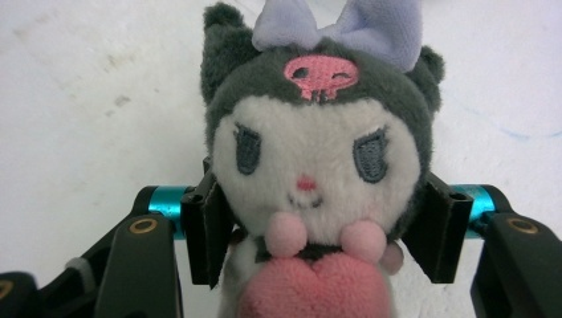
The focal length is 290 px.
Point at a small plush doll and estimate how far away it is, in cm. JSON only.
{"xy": [321, 96], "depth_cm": 6.5}
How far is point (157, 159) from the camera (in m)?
0.153
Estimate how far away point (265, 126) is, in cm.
6.4
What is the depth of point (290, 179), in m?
0.063
